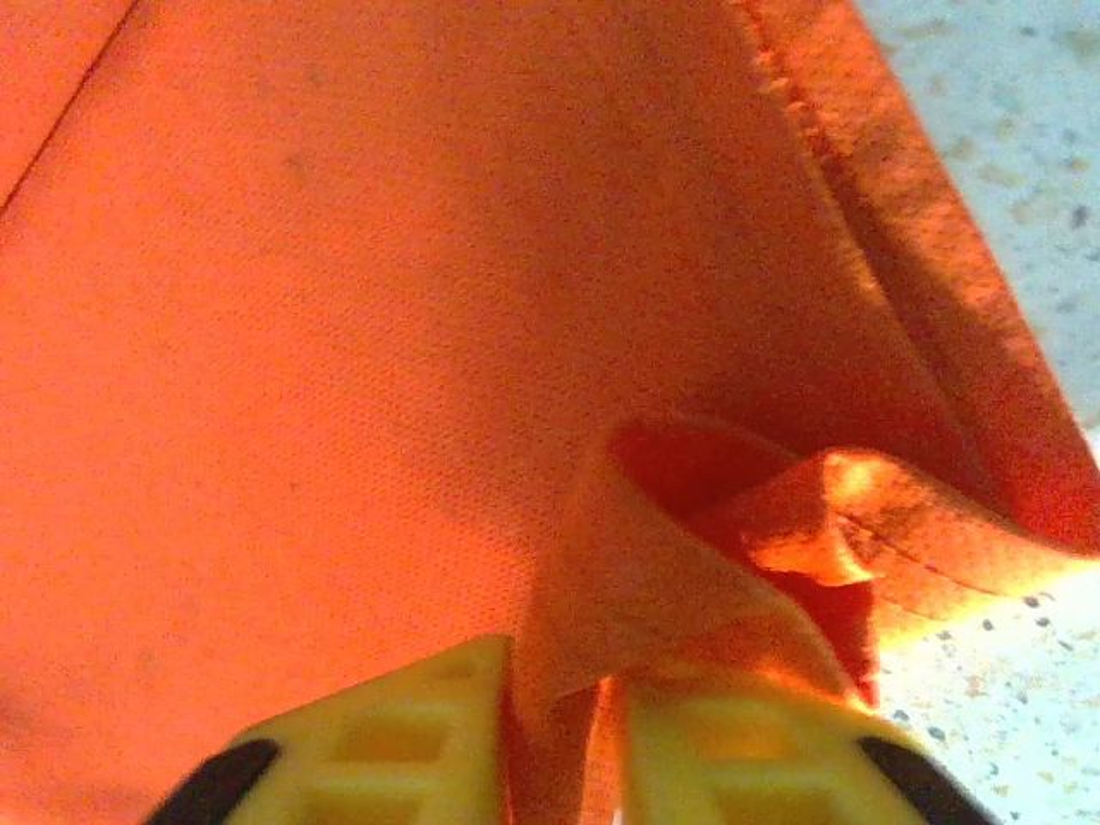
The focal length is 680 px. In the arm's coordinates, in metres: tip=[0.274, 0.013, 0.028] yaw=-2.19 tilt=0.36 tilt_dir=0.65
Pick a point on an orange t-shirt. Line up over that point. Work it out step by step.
Orange t-shirt: at (346, 344)
Going straight down, the gripper lands at: (562, 669)
Error right in the picture ≈ -0.044 m
Error up in the picture ≈ 0.039 m
Picture right, in the arm's axes = (cos(yaw), sin(yaw)) = (cos(-2.19), sin(-2.19)) = (-0.580, -0.814)
Picture up, in the arm's axes = (-sin(yaw), cos(yaw)) = (0.814, -0.580)
Move = error right × picture right + error up × picture up = -0.044 × (-0.580, -0.814) + 0.039 × (0.814, -0.580) = (0.057, 0.013) m
New position = tip + move = (0.274, 0.013) + (0.057, 0.013) = (0.331, 0.026) m
Length of the move = √(0.057² + 0.013²) = 0.058 m
Already lined up (within 0.02 m)? 0.058 ≥ 0.02, so no
